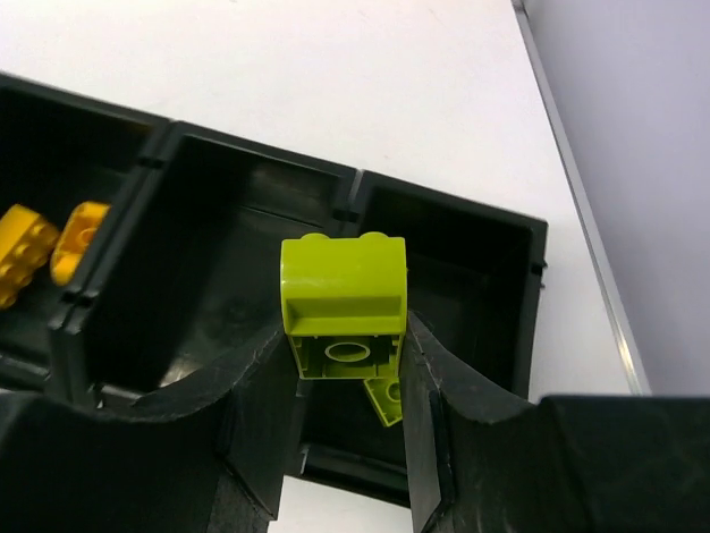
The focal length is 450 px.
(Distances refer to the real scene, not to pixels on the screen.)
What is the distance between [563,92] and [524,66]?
0.156ft

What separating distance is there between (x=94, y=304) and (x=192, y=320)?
0.274 feet

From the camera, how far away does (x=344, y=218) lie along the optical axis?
26.0 centimetres

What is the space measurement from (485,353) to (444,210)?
99 mm

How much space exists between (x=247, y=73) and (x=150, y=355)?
0.25 meters

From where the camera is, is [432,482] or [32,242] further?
[32,242]

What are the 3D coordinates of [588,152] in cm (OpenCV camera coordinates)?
(21.1, -10.3, 39.5)

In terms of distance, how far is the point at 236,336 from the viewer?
309 millimetres

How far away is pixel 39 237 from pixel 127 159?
78 millimetres

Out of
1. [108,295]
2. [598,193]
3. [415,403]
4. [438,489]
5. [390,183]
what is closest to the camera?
[438,489]

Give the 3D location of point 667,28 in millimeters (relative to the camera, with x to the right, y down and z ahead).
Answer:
(219, -166, 303)

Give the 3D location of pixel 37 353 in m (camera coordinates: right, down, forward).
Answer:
(-0.209, 0.057, 0.296)

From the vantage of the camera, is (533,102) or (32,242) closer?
(32,242)

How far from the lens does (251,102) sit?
38.1cm

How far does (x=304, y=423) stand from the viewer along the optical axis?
0.24 metres

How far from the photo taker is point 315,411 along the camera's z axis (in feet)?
0.96

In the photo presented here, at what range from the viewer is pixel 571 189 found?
380mm

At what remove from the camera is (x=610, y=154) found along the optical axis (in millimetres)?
369

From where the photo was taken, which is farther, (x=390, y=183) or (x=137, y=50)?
(x=137, y=50)

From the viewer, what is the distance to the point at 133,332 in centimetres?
27.6

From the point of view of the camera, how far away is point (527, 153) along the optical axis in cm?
37.9

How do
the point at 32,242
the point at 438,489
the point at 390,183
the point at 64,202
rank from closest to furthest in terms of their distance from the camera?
1. the point at 438,489
2. the point at 390,183
3. the point at 32,242
4. the point at 64,202

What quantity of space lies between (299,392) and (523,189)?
254 millimetres
